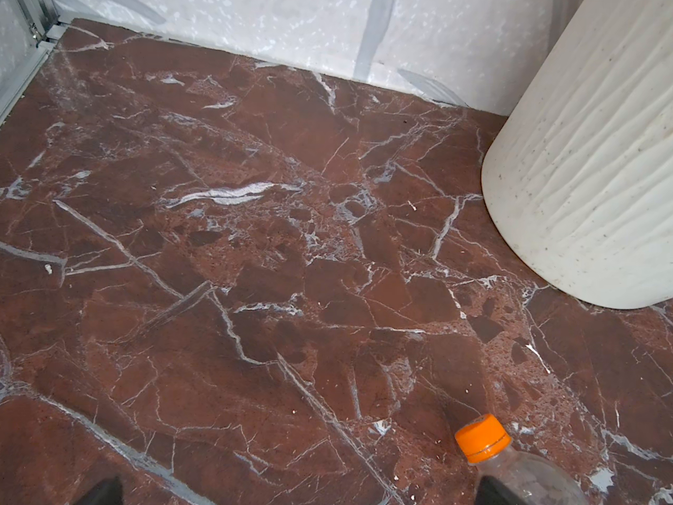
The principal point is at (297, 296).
1. How is the orange-capped bottle positioned relative to the camera? Give its x, y, z in cm, where the axes are x right, y down, z forward.
(14.3, 10.2, 20.9)
